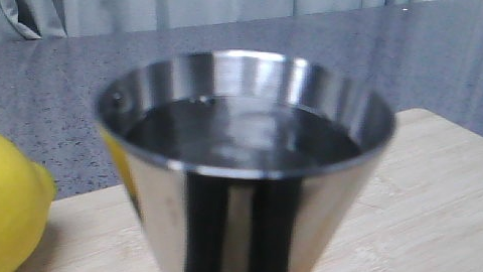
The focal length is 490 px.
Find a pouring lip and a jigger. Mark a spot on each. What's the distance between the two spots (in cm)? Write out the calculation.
Pouring lip: pixel (106, 109), depth ≈ 8.0 cm
Jigger: pixel (245, 153), depth ≈ 9.4 cm
Difference across the image ≈ 2.4 cm
Depth difference = 9.4 - 8.0 = 1.4 cm
Distance = √(difference across the image² + depth difference²) = √(2.4² + 1.4²) = 2.8 cm
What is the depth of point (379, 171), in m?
0.29
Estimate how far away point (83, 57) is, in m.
0.48
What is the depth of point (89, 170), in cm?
30.9
